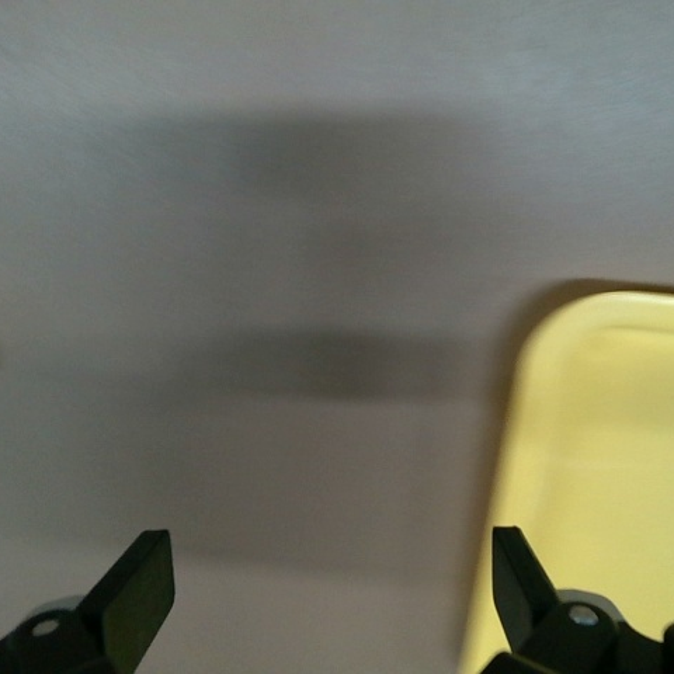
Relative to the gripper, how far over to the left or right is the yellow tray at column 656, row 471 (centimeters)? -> 15.3 centimeters right
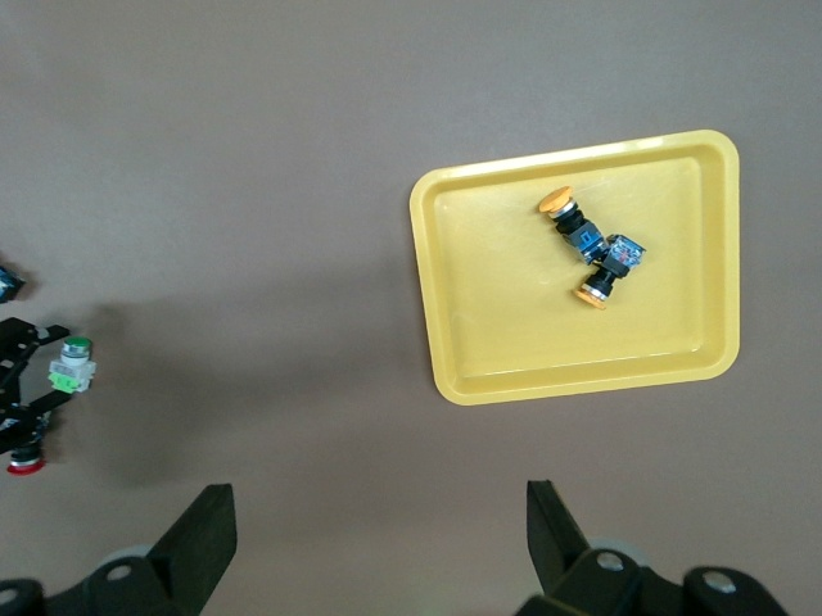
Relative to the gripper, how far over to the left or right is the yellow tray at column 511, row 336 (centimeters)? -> 12.7 centimeters right
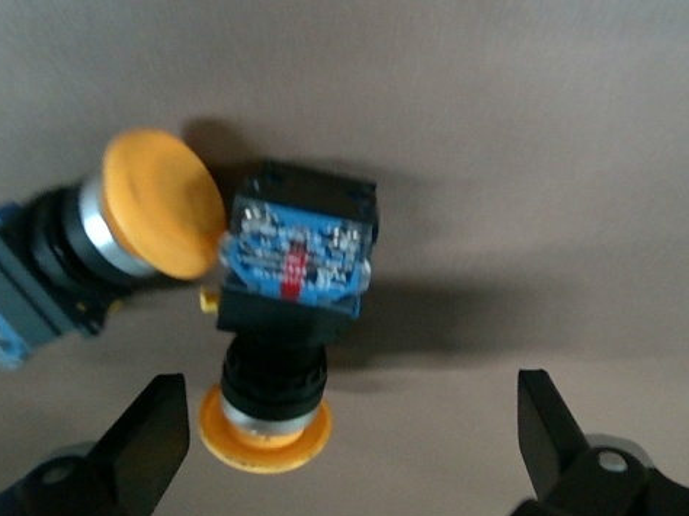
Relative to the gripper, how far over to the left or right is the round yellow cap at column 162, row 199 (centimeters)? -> 4.3 centimeters left
